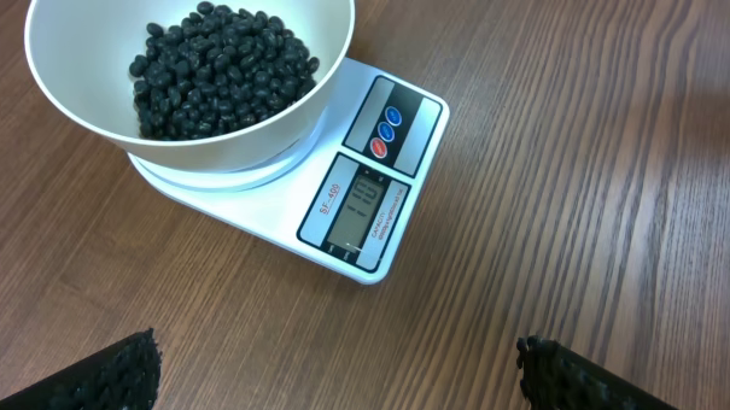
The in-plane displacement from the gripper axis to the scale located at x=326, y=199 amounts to 15 mm to the left and 30 mm down.
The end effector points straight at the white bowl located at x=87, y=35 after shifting 156 mm to the left and 68 mm up.
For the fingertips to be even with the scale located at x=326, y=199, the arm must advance 165 mm.
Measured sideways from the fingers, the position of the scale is 15 mm to the left.
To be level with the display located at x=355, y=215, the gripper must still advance 161 mm.
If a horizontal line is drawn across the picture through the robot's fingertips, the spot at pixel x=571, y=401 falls below it.
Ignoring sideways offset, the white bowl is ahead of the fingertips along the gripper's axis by 183 mm.
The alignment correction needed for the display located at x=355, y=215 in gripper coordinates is 4 mm to the right and 39 mm down.
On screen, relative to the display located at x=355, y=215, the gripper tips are lower.
